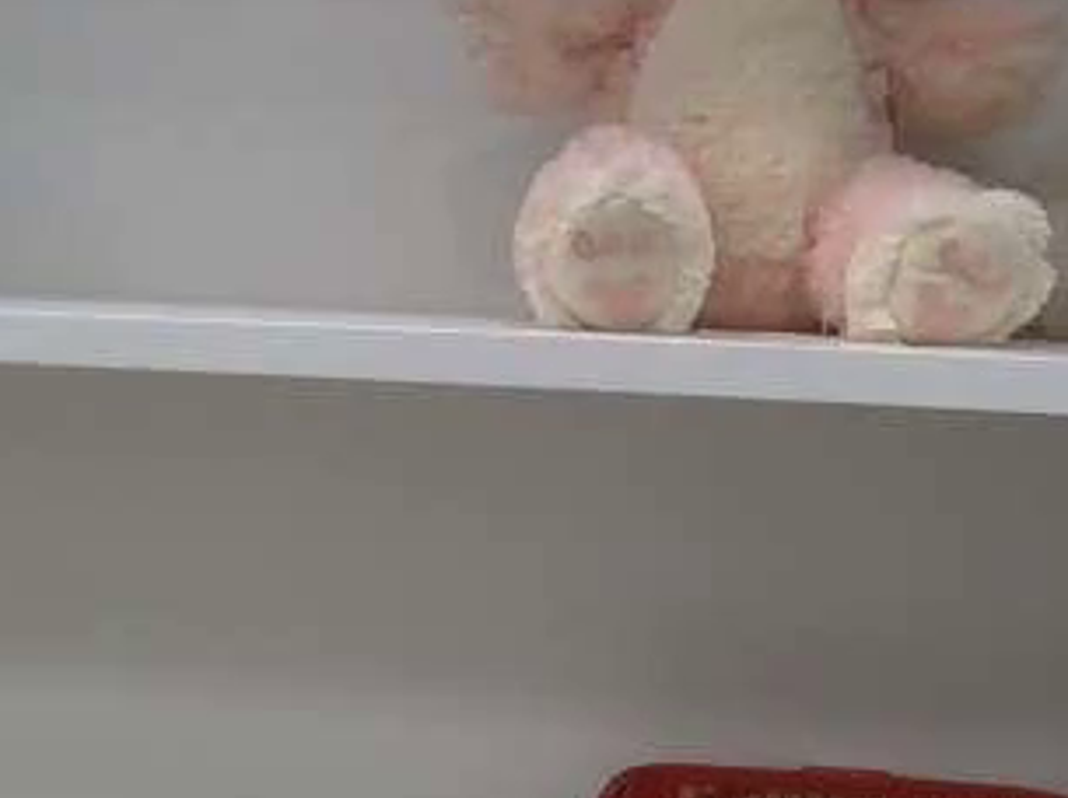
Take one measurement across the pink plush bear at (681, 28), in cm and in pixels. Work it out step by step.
Real size ≈ 23.4 cm
Edges: (474, 25), (1055, 34)
Apparent size = √((1055 − 474)² + (34 − 25)²) = 581 px
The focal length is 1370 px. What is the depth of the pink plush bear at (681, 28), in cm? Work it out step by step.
Distance from the camera = focal length × real size ÷ apparent size = 1370 × 23.4 ÷ 581 = 55.2 cm
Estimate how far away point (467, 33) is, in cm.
57.5
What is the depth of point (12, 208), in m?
0.70
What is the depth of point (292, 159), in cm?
68.3
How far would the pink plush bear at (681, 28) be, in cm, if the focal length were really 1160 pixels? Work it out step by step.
Distance from the camera = focal length × real size ÷ apparent size = 1160 × 23.4 ÷ 581 = 46.7 cm
